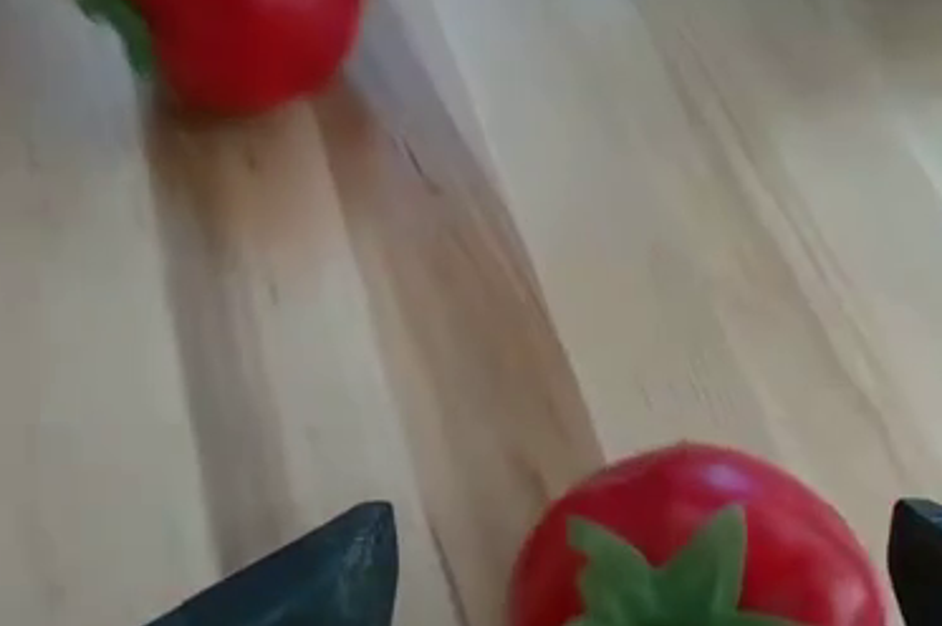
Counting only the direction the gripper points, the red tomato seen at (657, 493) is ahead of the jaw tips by 2 cm.
